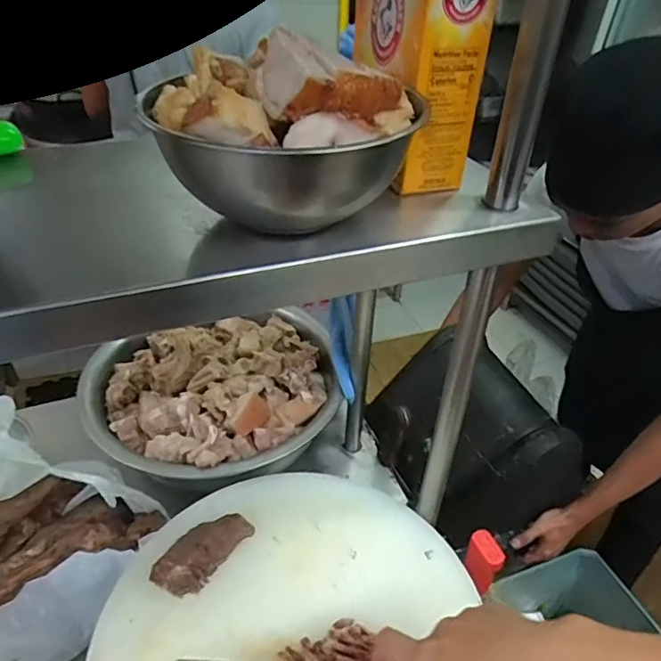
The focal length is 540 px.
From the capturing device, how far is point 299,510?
1.942 ft

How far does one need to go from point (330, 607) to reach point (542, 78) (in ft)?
1.594

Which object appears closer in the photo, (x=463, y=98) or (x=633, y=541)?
(x=463, y=98)

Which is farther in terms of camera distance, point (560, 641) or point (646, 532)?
point (646, 532)

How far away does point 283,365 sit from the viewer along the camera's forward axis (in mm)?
762

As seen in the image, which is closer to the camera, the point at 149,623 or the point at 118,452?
the point at 149,623

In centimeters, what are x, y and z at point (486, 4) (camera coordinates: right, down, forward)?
(9.7, -20.3, 33.2)

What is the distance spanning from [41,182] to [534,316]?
7.749 ft

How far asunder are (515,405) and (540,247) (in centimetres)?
53.3

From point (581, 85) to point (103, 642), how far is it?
754 mm

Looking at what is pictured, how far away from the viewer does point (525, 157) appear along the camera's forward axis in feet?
1.201

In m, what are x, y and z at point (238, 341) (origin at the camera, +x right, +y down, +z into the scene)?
(-0.145, 0.017, 0.840)

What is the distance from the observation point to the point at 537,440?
0.796 m

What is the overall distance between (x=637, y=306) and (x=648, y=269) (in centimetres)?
11.4

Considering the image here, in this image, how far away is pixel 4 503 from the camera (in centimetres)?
63.6

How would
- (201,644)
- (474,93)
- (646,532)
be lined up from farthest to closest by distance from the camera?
(646,532)
(201,644)
(474,93)

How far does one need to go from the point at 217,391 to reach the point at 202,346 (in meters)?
0.110

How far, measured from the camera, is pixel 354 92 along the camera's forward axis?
0.283 metres

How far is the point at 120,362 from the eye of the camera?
2.595ft

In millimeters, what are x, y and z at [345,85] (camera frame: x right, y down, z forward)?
(8, -128, 280)

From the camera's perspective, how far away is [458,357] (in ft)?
1.575

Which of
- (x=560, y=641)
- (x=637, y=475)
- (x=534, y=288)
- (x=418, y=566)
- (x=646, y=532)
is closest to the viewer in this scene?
(x=560, y=641)

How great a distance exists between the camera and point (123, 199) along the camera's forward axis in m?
0.486
